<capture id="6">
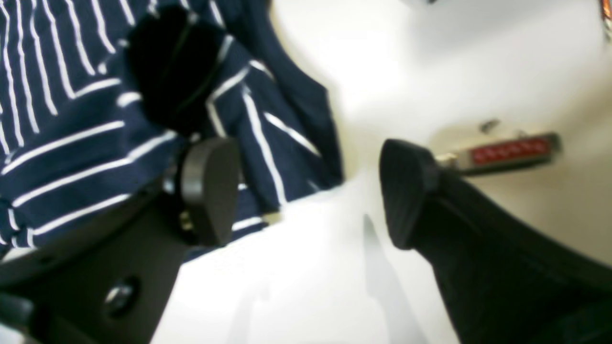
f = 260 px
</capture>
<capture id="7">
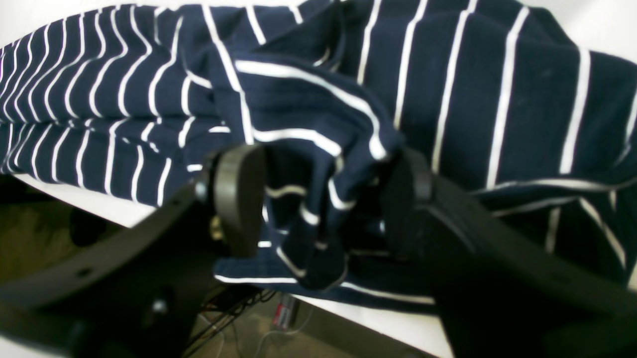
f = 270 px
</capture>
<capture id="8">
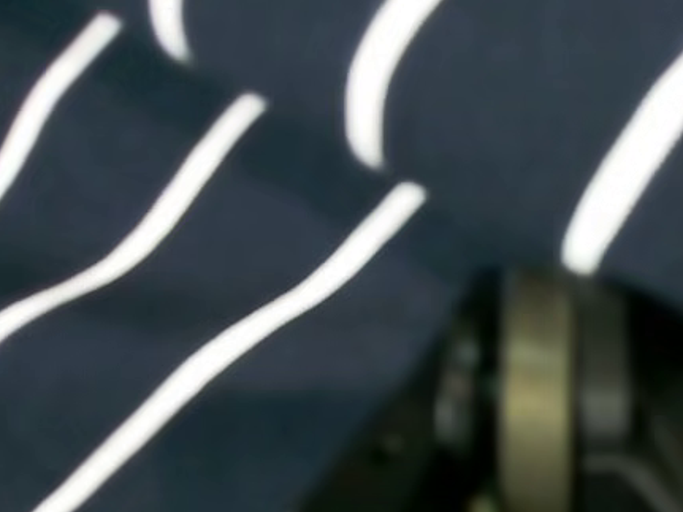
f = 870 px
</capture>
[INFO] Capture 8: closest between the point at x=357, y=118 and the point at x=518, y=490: The point at x=518, y=490
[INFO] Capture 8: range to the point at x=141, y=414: 149 millimeters
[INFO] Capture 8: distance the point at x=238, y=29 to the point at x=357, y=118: 23 millimeters
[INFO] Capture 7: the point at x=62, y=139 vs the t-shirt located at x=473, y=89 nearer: The t-shirt located at x=473, y=89
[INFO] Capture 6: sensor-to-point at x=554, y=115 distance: 160 millimeters
